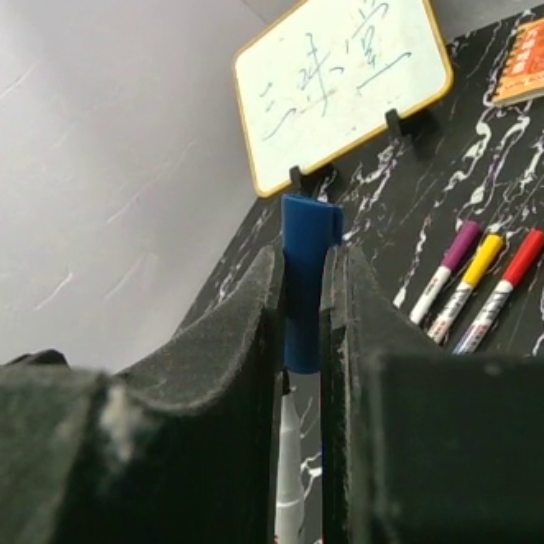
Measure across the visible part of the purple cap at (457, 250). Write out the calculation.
Physical size ≈ 4.1 cm
Edge pixels: (447, 267), (476, 223)
Size in pixels = √((476 - 447)² + (267 - 223)²) = 53 px
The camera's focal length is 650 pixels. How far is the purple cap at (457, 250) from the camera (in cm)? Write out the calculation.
Depth = focal length · physical size / size in pixels = 650 · 4.1 / 53 = 50.3 cm
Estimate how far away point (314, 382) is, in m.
0.53
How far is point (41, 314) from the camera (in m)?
0.74
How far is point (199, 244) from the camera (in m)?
0.86
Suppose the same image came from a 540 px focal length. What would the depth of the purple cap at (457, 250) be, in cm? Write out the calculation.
Depth = focal length · physical size / size in pixels = 540 · 4.1 / 53 = 41.8 cm
